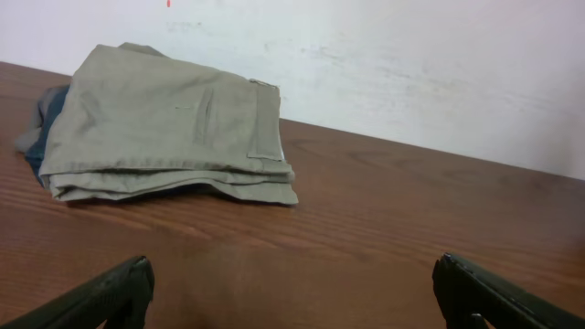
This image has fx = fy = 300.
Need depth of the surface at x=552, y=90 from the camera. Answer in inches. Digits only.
23.6
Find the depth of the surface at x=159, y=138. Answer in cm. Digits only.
33.1
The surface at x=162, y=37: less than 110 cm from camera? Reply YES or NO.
YES
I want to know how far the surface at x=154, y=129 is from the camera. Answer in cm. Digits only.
34.2
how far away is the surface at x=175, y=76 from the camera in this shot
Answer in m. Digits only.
0.434
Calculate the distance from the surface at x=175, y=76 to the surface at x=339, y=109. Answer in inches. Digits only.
12.7
